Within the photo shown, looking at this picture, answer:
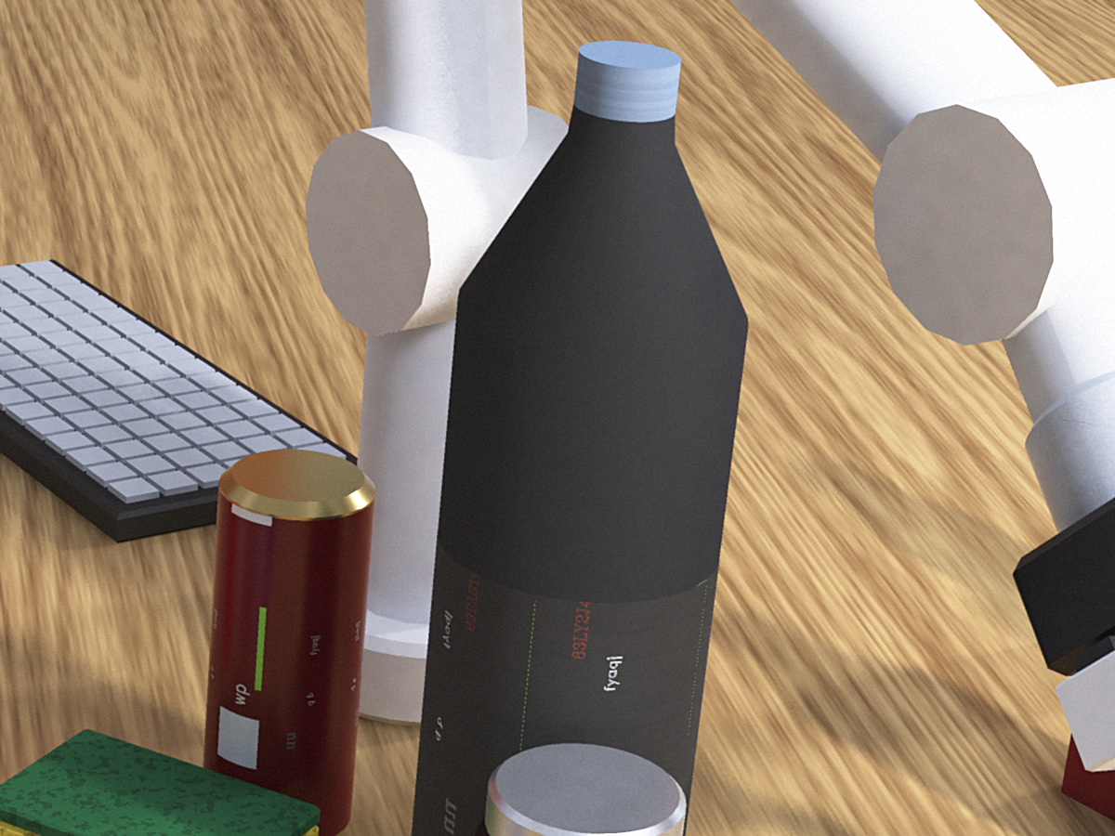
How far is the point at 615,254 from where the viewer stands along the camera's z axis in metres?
0.86

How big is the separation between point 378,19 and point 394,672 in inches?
9.61

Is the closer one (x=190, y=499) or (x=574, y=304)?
(x=574, y=304)

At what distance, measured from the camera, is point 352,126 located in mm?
1872

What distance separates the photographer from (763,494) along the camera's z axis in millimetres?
1380

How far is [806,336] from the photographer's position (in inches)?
62.50

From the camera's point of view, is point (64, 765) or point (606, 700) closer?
point (606, 700)

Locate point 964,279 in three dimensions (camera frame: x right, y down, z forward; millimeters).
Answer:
(126, -43, 927)

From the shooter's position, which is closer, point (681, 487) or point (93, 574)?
point (681, 487)

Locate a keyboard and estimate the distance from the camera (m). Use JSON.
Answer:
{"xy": [124, 408], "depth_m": 1.360}

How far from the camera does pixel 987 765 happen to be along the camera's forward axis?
1.15 metres

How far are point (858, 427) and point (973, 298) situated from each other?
547mm

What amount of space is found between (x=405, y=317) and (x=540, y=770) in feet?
0.81

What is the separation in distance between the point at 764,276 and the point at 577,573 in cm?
80.8

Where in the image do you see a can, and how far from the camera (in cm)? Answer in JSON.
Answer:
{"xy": [290, 626], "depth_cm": 100.2}

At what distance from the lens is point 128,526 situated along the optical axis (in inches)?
49.70

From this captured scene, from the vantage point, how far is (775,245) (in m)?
1.73

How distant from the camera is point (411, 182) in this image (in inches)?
41.65

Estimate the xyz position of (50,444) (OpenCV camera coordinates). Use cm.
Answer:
(-22.4, 1.2, 131.8)
